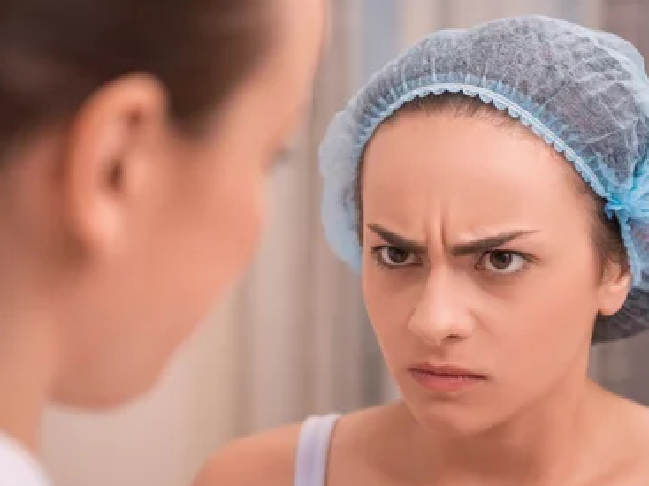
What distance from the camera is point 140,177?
51 cm

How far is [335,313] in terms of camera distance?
77.8 inches

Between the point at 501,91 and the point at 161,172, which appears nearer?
the point at 161,172

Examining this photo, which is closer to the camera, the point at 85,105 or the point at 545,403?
the point at 85,105

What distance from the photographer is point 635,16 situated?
6.29 ft

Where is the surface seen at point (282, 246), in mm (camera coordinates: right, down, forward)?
(-75, 6, 2007)

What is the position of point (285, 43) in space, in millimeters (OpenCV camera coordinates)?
(-19, -96, 545)

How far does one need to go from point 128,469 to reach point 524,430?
110 cm

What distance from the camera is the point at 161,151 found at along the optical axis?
1.71 ft

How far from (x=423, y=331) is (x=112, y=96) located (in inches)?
21.0

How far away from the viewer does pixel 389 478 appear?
1154mm

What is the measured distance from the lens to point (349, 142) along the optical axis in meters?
1.13

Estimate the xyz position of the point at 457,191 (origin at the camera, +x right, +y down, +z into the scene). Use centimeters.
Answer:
(12, -4, 98)

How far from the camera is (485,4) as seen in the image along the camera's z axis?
1906 mm

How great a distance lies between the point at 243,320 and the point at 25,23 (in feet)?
5.16

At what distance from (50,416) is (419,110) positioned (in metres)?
1.23

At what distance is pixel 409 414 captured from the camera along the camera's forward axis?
1187mm

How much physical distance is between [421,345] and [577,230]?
18 cm

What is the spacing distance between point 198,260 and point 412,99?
1.67ft

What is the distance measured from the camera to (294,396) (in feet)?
6.65
